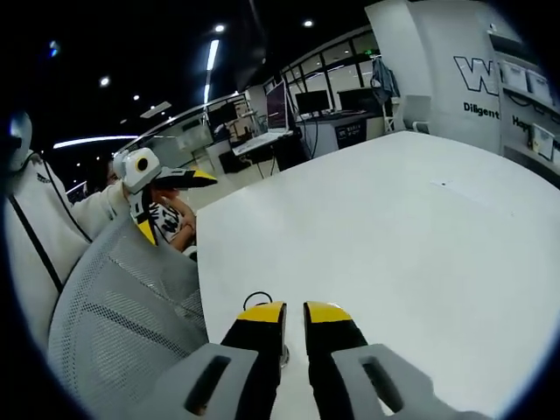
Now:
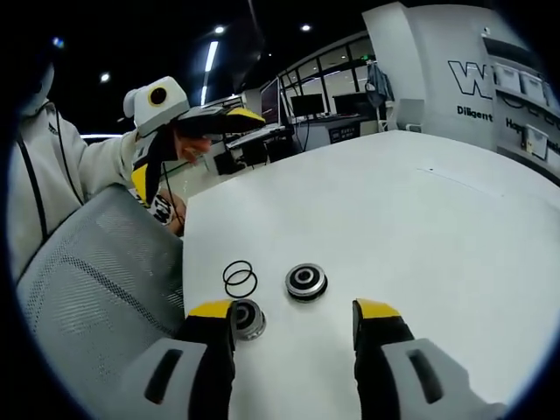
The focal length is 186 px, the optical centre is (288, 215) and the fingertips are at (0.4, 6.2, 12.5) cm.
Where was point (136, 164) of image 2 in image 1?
[138, 218]
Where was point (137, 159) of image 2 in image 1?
[137, 214]
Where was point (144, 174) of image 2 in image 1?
[148, 226]
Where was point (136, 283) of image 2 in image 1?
[159, 317]
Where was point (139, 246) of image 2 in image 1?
[155, 276]
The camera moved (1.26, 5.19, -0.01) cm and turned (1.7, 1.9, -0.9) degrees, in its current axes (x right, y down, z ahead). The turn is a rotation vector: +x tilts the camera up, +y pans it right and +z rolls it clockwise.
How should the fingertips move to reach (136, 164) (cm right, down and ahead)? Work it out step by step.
Same point in image 1: (138, 218)
Lens distortion: too large to triangulate
Depth ≈ 14.0 cm
Right of the camera ≈ -15.8 cm
Down from the camera ≈ -5.3 cm
Offset = (right, down, depth) - fingertips = (-15.8, -5.3, 14.0) - (0.4, 6.2, 12.5) = (-16.2, -11.5, 1.5) cm
Would the fingertips close on that exact spot? no
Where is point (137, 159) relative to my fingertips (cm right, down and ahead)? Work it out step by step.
Same point in image 1: (137, 214)
Lens distortion: too large to triangulate
Depth ≈ 14.4 cm
Right of the camera ≈ -16.2 cm
Down from the camera ≈ -6.0 cm
Offset = (right, down, depth) - fingertips = (-16.2, -6.0, 14.4) - (0.4, 6.2, 12.5) = (-16.6, -12.2, 1.9) cm
Would the fingertips close on that exact spot? no
